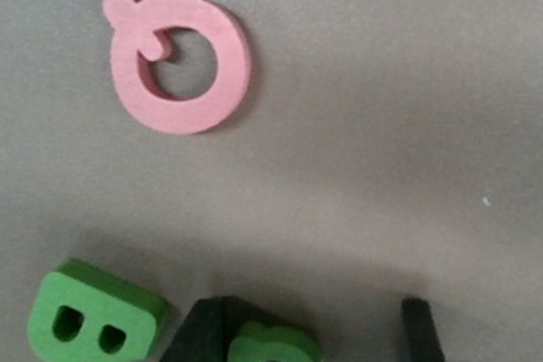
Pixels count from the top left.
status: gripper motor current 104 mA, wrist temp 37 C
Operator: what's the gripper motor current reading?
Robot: 104 mA
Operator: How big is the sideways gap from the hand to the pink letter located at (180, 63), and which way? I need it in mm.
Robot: left by 31
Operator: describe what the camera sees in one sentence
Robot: A pink foam letter and two green foam pieces, one of them between the dark gripper fingers, lie on a plain brownish-grey surface.
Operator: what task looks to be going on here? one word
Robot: Grasping
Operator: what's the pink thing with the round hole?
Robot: It's a foam letter that looks like a Q.
